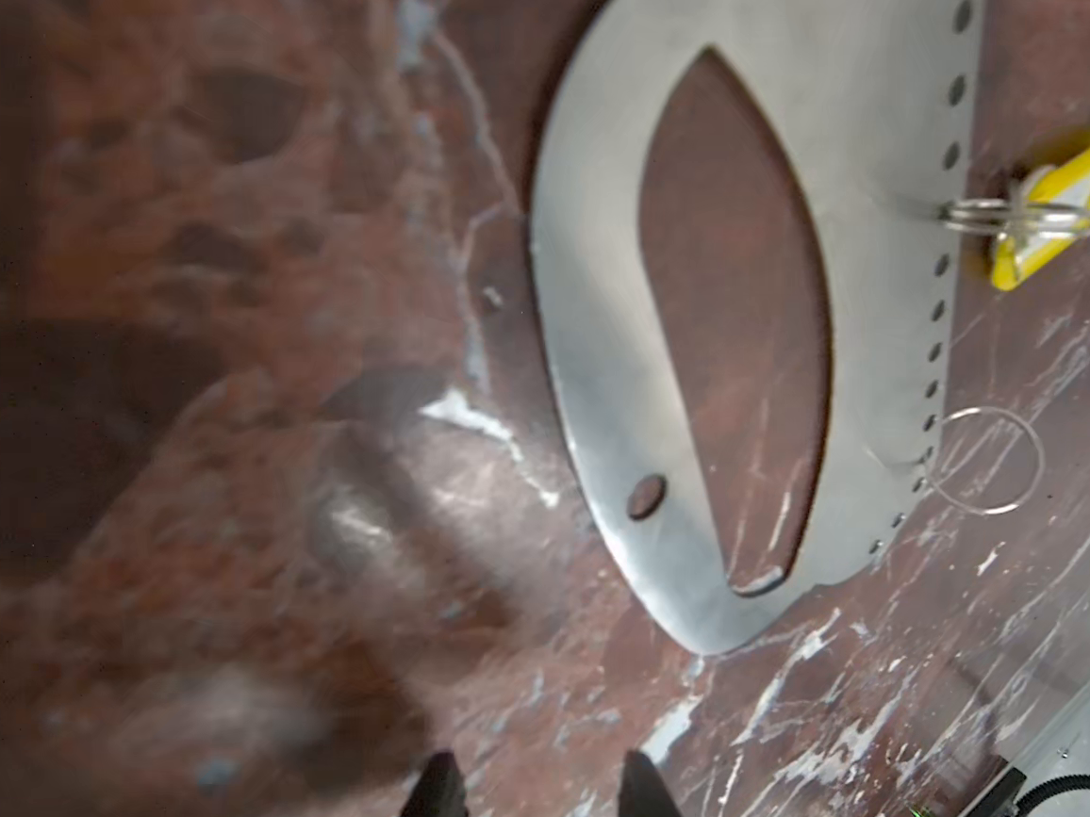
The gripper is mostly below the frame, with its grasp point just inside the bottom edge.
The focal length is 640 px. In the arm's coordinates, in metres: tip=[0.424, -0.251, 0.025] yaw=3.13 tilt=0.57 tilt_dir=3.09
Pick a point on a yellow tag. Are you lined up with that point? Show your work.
Yellow tag: at (1081, 184)
Where the gripper would land: (491, 725)
Gap right in the image: about 0.135 m
Gap up in the image: about 0.070 m
Image right, in the arm's axes = (cos(yaw), sin(yaw)) = (cos(3.13), sin(3.13)) = (-1.000, 0.012)
Image up, in the arm's axes = (-sin(yaw), cos(yaw)) = (-0.012, -1.000)
Move = gap right * image right + gap up * image up = 0.135 * (-1.000, 0.012) + 0.070 * (-0.012, -1.000) = (-0.136, -0.068) m
Goal = tip + move = (0.424, -0.251) + (-0.136, -0.068) = (0.288, -0.319) m
Distance to move = sqrt((-0.136)^2 + (-0.068)^2) = 0.152 m
Lined up (within 0.02 m)? 0.152 >= 0.02, so no
